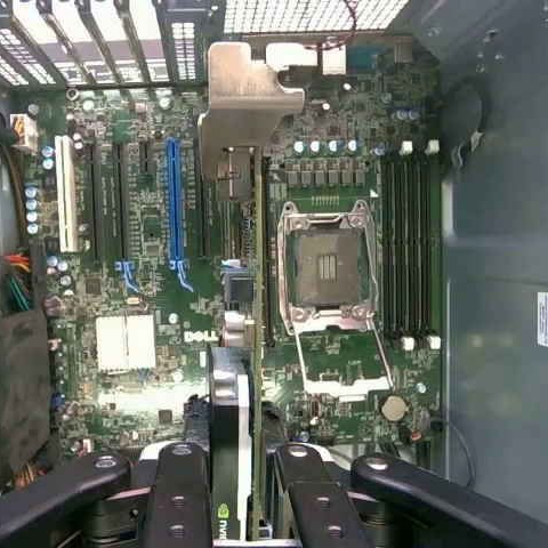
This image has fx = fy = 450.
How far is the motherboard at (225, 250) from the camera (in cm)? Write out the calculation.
True size ≈ 30.3 cm
Edges: (47, 257), (439, 243)
Size in the image = sqrt((439 - 47)^2 + (257 - 243)^2) = 392 px
Depth = focal length * true size / size in the image = 450 * 30.3 / 392 = 34.8 cm
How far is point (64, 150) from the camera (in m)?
0.33
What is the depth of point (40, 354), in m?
0.31
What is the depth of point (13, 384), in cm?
27.1
